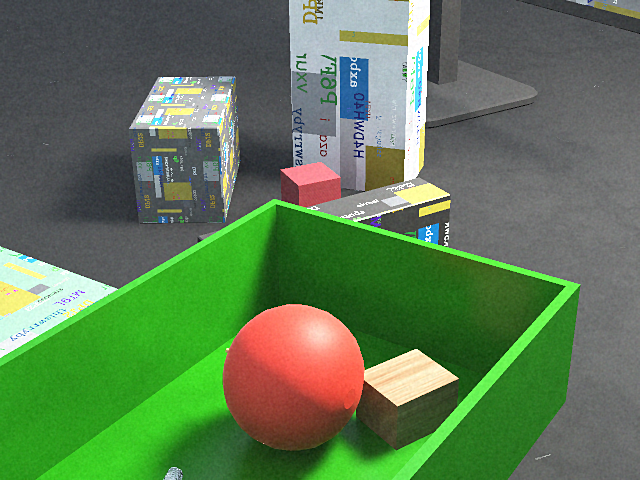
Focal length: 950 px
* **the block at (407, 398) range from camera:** 482 millimeters.
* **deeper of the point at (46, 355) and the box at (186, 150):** The box at (186, 150).
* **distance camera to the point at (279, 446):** 468 millimeters.
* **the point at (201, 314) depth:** 554 millimeters.
